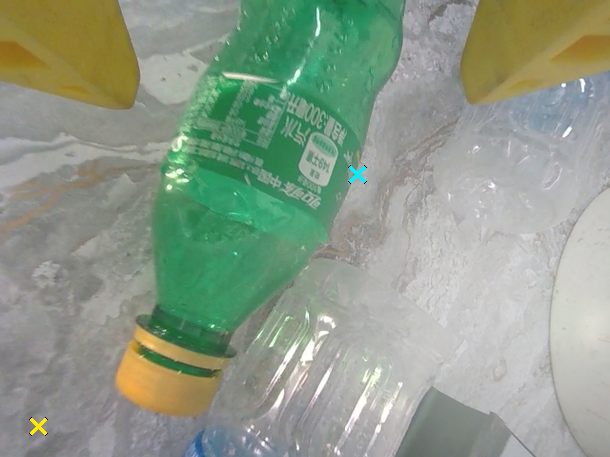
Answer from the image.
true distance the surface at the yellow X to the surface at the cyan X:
6.2 inches.
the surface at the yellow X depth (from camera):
4.9 inches.
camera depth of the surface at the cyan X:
7.1 inches.
